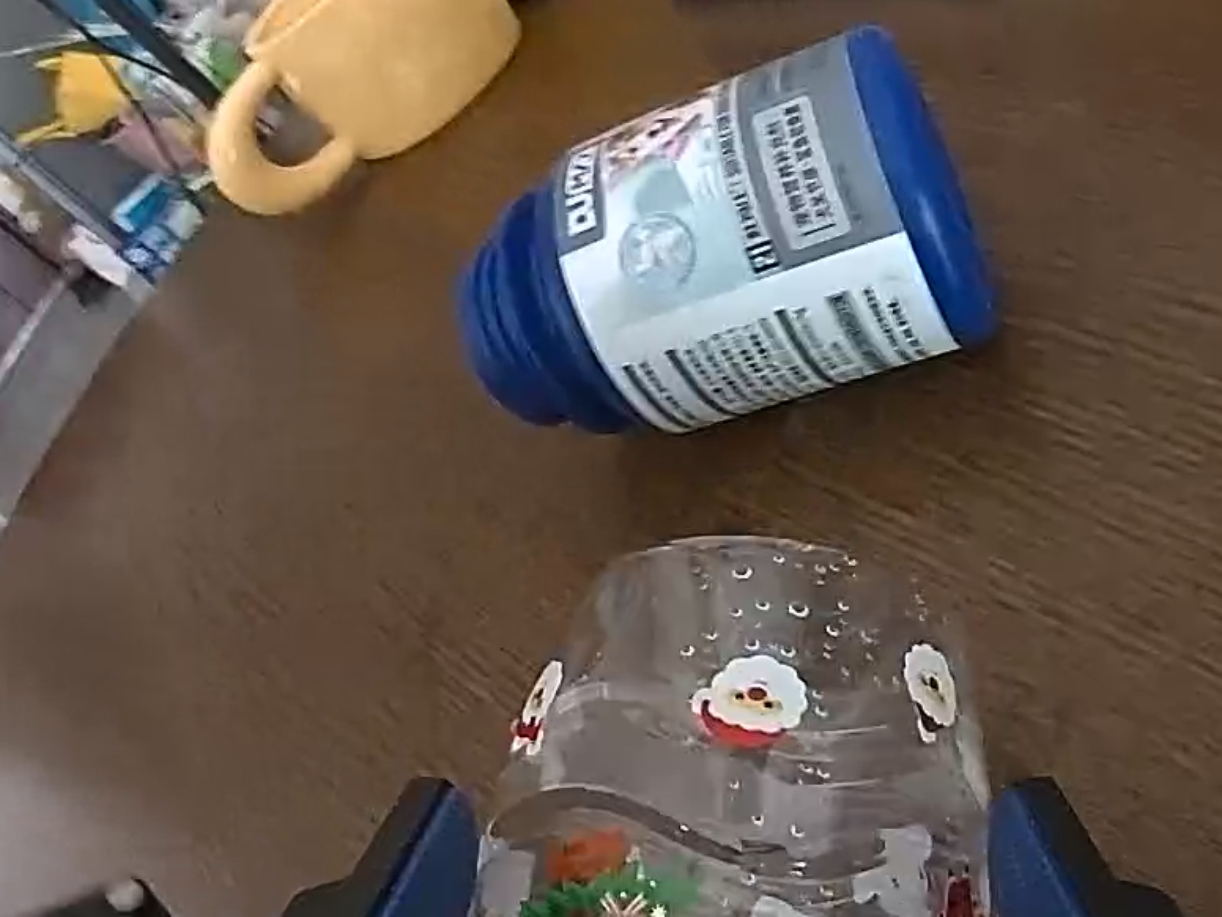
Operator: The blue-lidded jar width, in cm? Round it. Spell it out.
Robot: Six centimetres
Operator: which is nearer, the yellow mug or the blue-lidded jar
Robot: The blue-lidded jar
